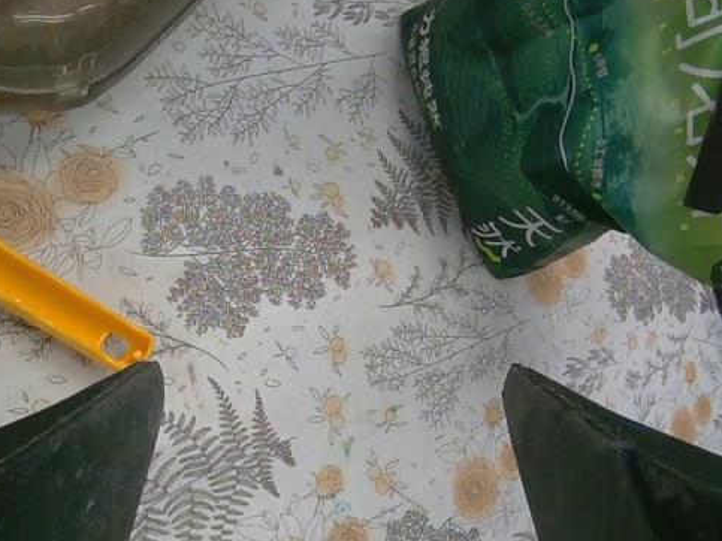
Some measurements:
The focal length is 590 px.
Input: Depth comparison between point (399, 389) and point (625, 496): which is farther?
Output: point (399, 389)
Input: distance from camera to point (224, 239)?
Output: 327 millimeters
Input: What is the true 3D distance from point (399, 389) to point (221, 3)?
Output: 258 millimeters
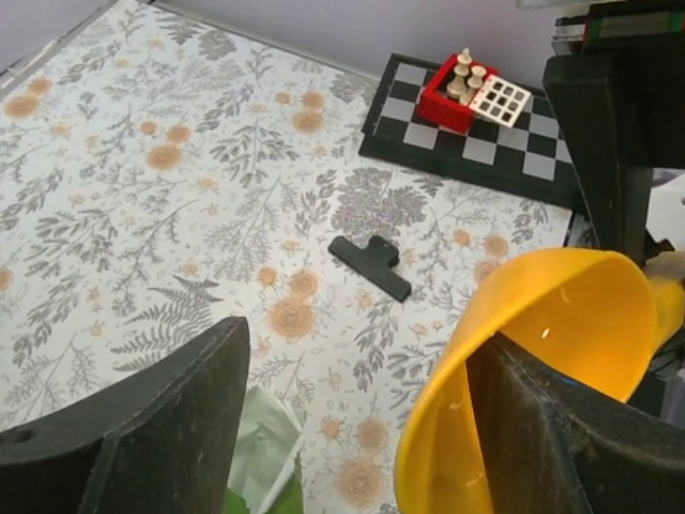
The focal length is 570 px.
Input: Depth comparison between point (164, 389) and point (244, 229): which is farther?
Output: point (244, 229)
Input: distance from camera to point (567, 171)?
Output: 660 millimeters
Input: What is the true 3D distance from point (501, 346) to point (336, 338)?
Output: 457 millimeters
